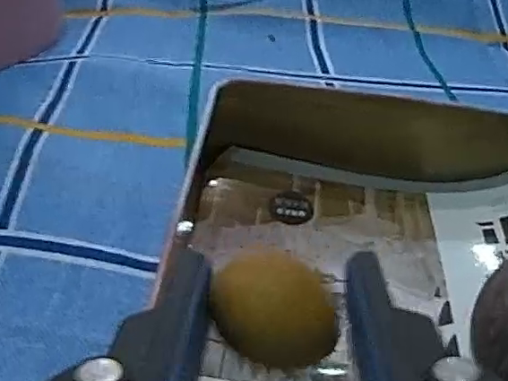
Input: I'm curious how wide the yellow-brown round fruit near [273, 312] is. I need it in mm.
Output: 23
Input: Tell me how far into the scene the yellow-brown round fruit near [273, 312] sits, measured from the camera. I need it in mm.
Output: 102
